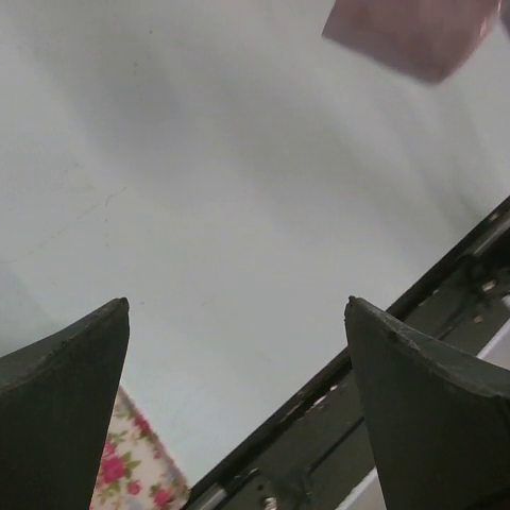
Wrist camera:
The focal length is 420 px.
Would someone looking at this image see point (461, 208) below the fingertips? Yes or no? No.
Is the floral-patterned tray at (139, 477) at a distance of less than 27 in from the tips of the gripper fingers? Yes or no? Yes.
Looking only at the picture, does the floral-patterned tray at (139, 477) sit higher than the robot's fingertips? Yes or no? No.
